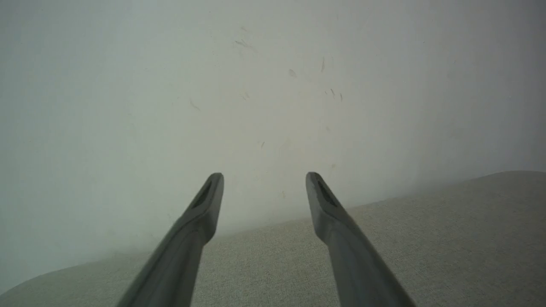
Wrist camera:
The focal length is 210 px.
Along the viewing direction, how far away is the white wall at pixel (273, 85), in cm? It's 42.0 cm away.
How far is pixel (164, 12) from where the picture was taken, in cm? Around 36.1 cm.
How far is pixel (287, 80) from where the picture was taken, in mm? I'd say 420 mm.
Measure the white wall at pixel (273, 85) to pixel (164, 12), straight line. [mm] approx 232 mm
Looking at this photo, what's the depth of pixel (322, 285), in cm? It's about 23.0 cm away.
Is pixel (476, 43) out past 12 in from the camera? yes
